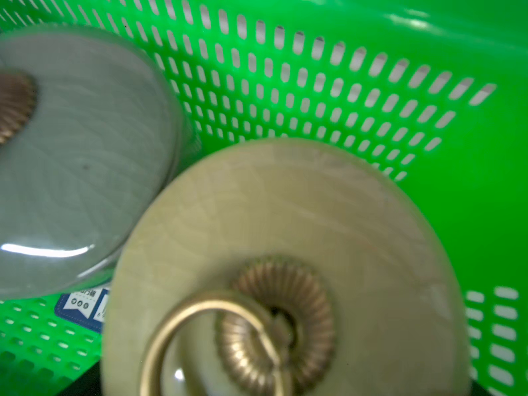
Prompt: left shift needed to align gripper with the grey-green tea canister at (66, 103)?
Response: Yep

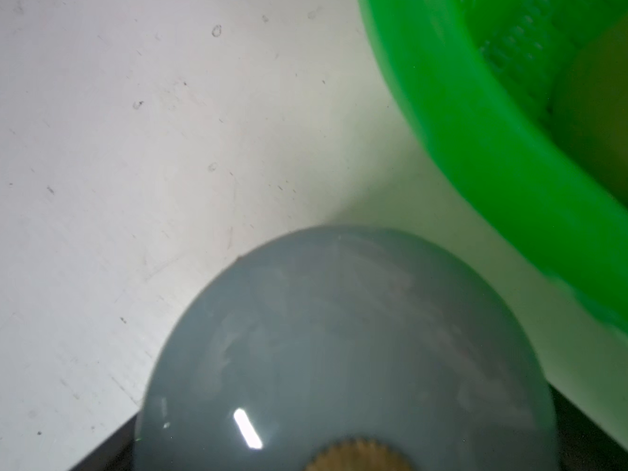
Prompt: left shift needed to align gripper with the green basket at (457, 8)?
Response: Nope

